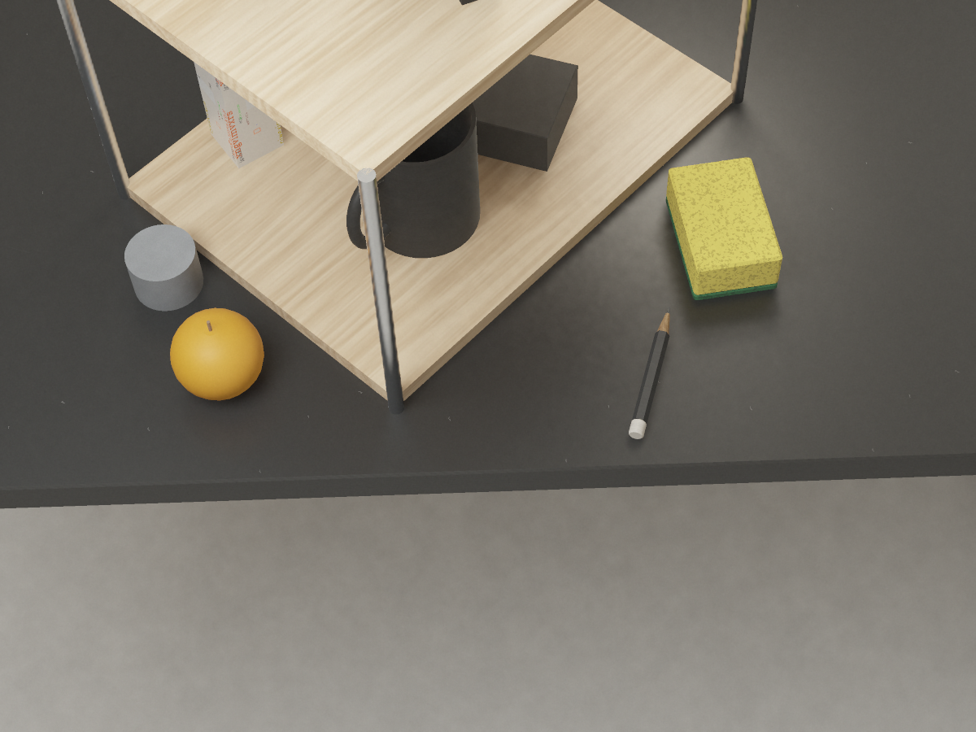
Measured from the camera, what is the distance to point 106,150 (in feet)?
4.35

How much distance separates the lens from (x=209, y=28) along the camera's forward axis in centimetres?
111.5

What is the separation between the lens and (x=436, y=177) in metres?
1.25

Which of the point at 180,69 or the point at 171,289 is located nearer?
the point at 171,289

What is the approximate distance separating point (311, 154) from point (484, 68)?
1.053 feet

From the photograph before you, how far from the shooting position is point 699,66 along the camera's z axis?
4.662 feet

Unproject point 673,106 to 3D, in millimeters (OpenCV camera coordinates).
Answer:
(148, -207, 1398)

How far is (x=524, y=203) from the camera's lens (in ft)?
4.42

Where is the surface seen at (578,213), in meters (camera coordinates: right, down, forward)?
(0.069, -0.116, 1.342)

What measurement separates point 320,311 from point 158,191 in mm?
175

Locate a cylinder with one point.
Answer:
[163,267]

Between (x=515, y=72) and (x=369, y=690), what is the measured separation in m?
0.97

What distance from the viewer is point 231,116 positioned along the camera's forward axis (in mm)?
1325

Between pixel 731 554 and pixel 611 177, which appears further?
pixel 731 554

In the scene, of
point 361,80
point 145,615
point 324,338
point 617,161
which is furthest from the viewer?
point 145,615

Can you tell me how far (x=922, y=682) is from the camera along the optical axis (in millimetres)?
2089

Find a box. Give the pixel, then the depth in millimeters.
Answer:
(527, 112), 1345 millimeters

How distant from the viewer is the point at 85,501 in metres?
1.25

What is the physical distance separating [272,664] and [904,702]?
75.5cm
